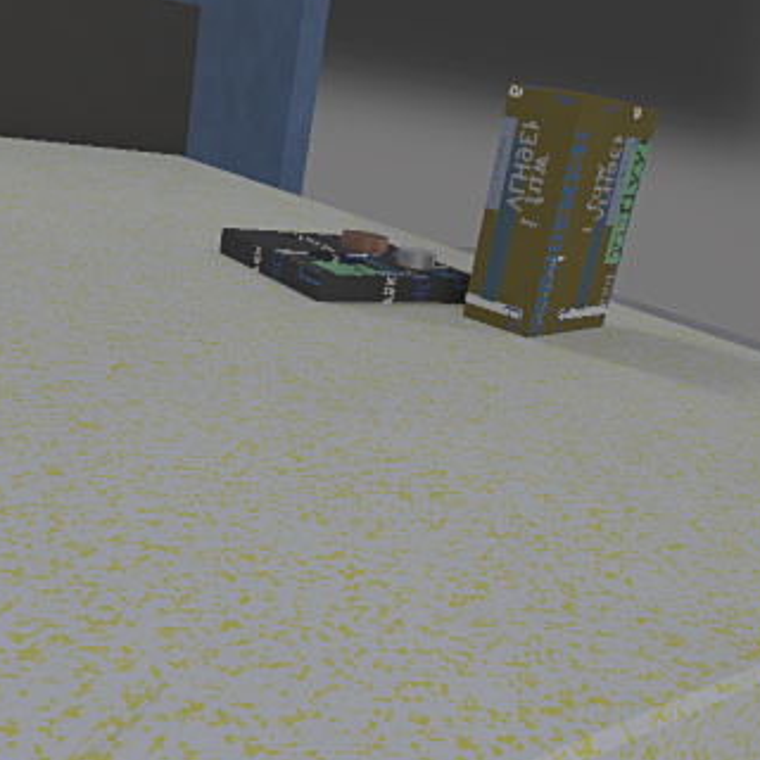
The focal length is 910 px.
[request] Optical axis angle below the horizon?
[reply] 17°.
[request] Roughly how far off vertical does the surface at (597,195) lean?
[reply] 0°.
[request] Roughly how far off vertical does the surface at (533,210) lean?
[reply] 0°.
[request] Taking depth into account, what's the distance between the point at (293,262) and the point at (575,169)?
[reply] 5 in.
